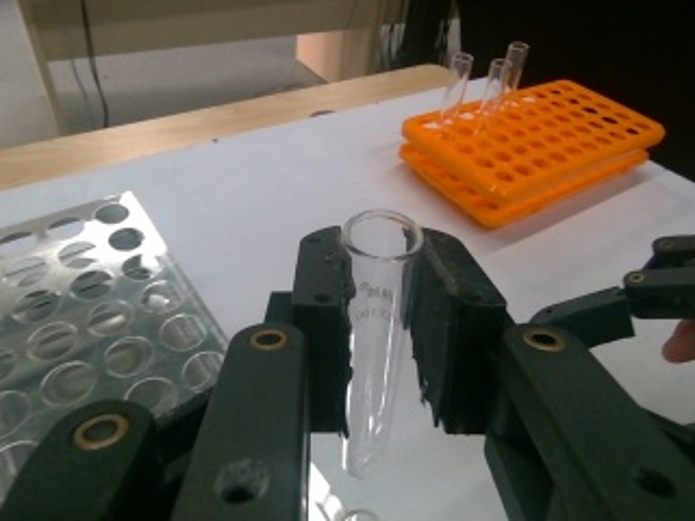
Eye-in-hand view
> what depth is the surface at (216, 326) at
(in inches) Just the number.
8.0
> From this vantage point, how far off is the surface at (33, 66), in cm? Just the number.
197.1
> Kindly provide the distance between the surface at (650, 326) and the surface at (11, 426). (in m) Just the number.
0.371
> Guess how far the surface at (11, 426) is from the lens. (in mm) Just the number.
160
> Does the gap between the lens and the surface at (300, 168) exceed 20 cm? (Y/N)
Y.
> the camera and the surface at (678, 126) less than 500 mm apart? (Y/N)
N.
